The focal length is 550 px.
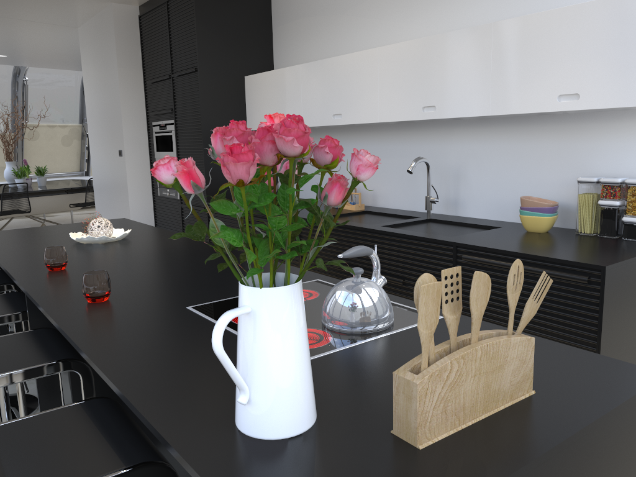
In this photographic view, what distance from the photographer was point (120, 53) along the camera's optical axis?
5.95 meters

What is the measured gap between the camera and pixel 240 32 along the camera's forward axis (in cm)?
523

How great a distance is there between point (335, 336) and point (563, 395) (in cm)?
61

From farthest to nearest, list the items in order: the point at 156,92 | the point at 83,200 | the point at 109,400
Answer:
the point at 83,200 > the point at 156,92 > the point at 109,400

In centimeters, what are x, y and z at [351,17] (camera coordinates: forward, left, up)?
(451, -27, 181)

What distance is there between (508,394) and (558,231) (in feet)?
7.40

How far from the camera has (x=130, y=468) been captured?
1.14m

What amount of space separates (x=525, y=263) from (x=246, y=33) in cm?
377

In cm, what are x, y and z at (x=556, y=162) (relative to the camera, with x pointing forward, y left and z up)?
(327, -141, 45)

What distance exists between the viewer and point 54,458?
46.7 inches

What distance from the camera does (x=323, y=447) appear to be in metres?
0.99

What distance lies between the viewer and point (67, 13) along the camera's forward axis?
6271 millimetres

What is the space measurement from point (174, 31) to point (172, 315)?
432cm

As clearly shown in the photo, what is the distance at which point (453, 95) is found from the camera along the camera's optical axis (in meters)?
3.38

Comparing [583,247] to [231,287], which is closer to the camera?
[231,287]

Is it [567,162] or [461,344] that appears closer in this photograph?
[461,344]

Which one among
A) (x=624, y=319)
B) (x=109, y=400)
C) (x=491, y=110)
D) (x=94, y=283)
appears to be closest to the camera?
(x=109, y=400)

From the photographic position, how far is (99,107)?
264 inches

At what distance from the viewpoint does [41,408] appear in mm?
2243

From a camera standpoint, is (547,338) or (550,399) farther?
(547,338)

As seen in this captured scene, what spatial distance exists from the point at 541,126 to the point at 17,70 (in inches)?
435

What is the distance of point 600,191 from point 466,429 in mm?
2318

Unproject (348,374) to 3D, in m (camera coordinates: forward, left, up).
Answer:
(1.30, -0.07, -0.32)
